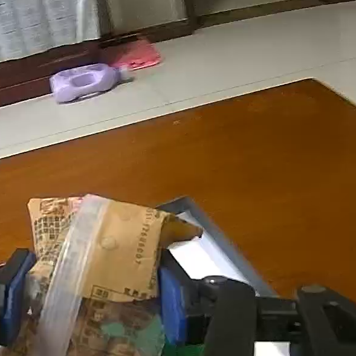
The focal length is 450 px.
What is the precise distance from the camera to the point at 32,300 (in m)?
0.116

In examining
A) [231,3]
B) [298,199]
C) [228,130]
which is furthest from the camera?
[231,3]

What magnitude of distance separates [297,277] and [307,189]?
0.363 ft

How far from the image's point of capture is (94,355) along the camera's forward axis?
0.112m

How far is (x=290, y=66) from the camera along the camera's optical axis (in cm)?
181.7

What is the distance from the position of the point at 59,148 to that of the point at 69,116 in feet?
3.864

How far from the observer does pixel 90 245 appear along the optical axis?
12.3 centimetres

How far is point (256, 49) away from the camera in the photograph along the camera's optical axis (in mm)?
2009

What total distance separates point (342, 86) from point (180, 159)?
1332 millimetres

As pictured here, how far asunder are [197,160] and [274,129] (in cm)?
10.1

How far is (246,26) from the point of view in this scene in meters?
2.310

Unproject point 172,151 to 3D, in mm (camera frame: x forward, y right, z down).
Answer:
(500, -6, -29)

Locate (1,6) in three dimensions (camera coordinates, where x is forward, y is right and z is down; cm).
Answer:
(160.0, -67.8, -68.5)

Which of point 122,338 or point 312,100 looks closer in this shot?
point 122,338

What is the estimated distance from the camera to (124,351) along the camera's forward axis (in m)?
0.115

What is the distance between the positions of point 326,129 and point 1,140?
135.8 centimetres

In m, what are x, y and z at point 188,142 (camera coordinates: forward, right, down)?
(0.512, 0.013, -0.041)

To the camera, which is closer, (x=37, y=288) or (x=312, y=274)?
(x=37, y=288)

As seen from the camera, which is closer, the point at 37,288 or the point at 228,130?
the point at 37,288

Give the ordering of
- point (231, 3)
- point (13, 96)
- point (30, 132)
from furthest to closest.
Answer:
point (231, 3), point (13, 96), point (30, 132)

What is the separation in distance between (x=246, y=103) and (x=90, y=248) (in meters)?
0.475

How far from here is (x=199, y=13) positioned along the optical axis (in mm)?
2621

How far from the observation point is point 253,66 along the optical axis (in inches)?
72.77
